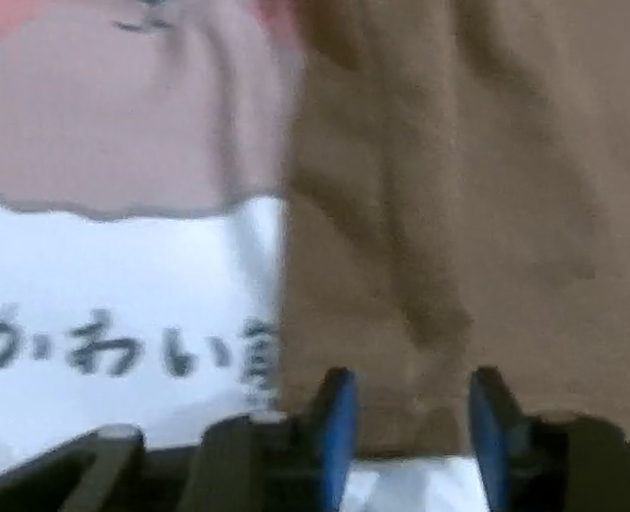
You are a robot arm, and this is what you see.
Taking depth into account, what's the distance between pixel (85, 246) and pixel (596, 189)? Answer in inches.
Roughly 6.2 inches
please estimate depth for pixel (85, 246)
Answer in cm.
Roughly 18.7 centimeters
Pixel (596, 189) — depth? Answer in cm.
Roughly 21.4 centimeters
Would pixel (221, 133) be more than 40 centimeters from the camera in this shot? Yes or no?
No
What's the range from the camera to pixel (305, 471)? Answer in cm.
Roughly 9.6 centimeters
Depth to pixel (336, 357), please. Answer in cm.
Roughly 18.6 centimeters
